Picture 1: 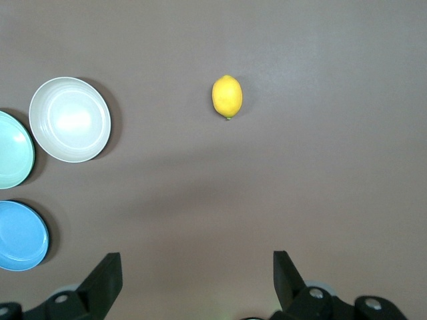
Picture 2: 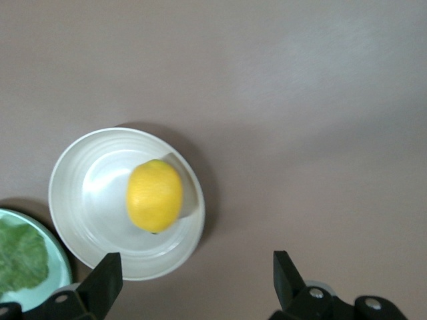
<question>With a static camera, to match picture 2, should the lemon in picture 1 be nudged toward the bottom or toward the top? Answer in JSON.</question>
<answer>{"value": "toward the bottom"}</answer>
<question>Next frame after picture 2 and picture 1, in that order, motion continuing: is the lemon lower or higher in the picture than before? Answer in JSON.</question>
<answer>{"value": "higher"}</answer>
